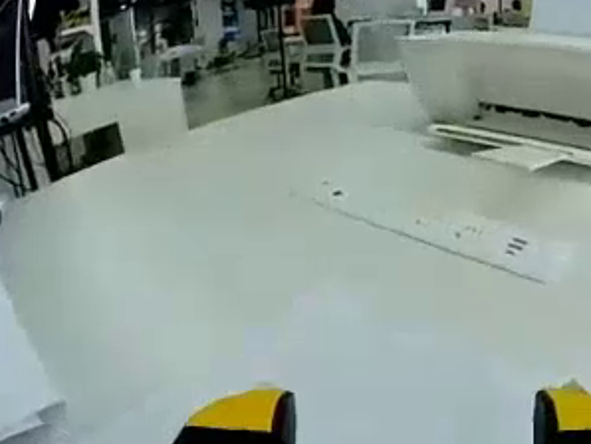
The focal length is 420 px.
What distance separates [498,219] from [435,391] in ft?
0.672

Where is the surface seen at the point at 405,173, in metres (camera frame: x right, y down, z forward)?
(0.127, -0.057, 0.470)

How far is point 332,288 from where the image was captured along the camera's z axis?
0.299 metres

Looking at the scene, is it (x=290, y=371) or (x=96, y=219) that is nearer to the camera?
(x=290, y=371)

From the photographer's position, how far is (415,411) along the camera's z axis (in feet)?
0.623

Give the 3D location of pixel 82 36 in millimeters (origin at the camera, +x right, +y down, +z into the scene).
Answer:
(-1901, -1462, 2945)

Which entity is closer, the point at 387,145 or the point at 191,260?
the point at 191,260

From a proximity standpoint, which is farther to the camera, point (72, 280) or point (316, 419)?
point (72, 280)

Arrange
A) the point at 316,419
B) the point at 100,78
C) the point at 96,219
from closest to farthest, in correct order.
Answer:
the point at 316,419, the point at 96,219, the point at 100,78

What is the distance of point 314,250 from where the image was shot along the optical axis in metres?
0.348

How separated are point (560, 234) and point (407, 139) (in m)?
0.320

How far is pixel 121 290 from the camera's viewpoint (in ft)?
1.111

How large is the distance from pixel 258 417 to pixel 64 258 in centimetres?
40.5

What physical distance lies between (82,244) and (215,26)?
581.8 cm

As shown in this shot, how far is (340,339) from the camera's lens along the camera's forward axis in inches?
9.80

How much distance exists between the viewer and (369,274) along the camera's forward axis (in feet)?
1.001

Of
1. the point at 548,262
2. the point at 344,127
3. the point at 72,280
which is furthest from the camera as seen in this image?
the point at 344,127

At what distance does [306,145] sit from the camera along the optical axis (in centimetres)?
61.8

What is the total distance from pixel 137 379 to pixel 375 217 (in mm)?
250

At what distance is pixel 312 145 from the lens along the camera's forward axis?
2.017ft

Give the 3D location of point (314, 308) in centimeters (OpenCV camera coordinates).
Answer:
(1.1, 5.8, 28.1)

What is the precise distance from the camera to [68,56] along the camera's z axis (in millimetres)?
2934

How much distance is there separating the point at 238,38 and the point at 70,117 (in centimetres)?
391.6
